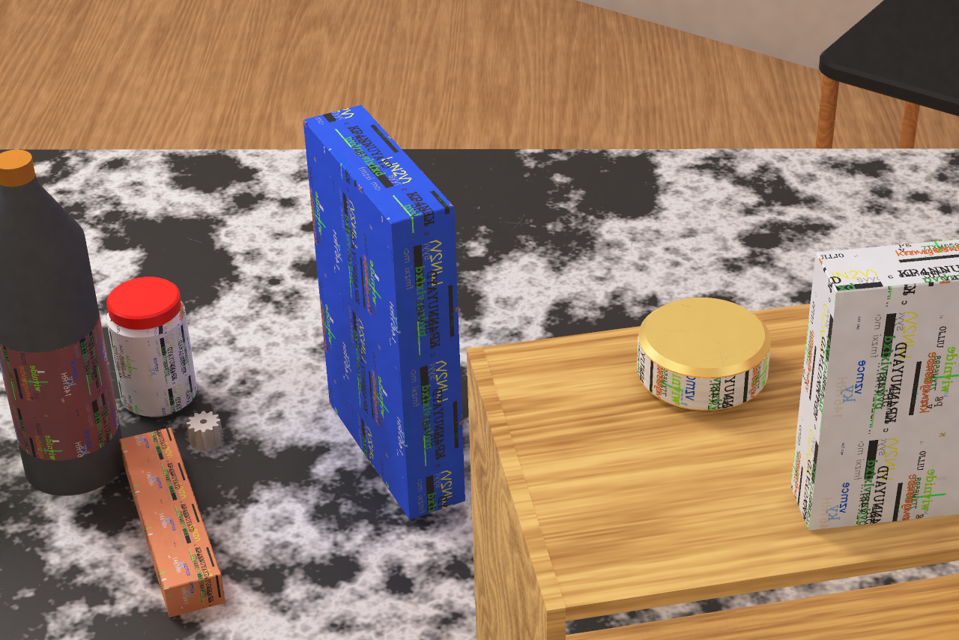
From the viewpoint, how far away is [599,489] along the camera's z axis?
106.9 cm

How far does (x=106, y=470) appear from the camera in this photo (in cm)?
153.3

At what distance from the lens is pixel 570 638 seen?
1.363 metres

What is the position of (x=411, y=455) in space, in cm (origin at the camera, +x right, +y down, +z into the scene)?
(-5.6, 11.1, 145.2)

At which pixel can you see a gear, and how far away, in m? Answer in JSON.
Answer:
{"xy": [204, 431], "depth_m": 1.559}

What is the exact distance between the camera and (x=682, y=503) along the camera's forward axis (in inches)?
41.65

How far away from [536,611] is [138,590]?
51.0 centimetres

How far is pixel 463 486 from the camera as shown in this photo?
1499mm

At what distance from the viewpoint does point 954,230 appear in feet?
6.006

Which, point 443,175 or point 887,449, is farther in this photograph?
point 443,175

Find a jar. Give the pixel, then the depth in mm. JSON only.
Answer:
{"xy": [150, 346], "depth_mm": 1558}

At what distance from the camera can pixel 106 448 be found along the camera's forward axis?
1522 mm

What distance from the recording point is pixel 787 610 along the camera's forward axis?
1382mm

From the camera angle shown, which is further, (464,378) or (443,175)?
(443,175)

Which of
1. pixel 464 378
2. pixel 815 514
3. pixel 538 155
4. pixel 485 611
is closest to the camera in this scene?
pixel 815 514

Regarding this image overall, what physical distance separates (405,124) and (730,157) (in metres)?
1.793

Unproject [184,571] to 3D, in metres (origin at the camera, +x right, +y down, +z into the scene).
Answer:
(-0.234, 0.199, 1.402)

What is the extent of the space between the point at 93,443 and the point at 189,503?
4.29 inches

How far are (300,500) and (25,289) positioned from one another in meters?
0.296
